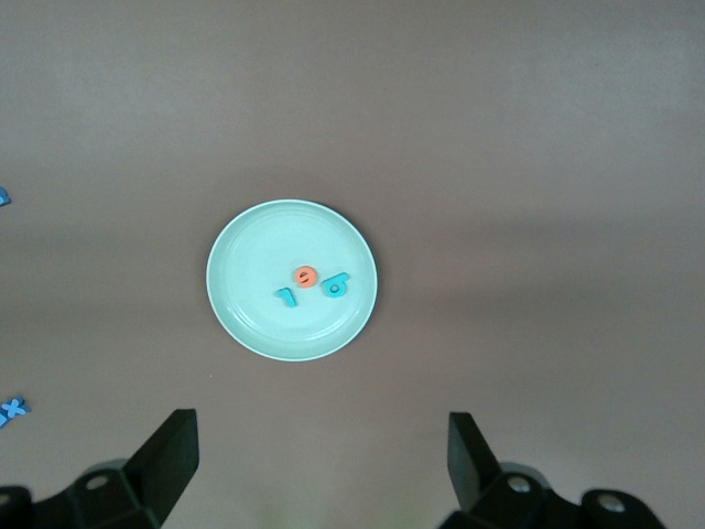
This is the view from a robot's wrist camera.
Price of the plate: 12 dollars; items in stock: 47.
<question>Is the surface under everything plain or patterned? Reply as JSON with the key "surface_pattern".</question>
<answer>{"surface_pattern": "plain"}</answer>
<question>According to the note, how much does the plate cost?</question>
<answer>The plate costs 12 dollars.</answer>
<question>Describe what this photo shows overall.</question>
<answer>A round, pale turquoise plate sits on a plain greyish-brown surface, with three small letter-like or number-like pieces on it. A few blue pieces are partly visible at the left edge. Two black gripper fingers reach in from the bottom of the photo.</answer>
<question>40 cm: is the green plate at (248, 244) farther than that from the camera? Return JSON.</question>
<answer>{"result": true}</answer>
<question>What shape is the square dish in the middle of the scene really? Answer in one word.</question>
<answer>Round</answer>
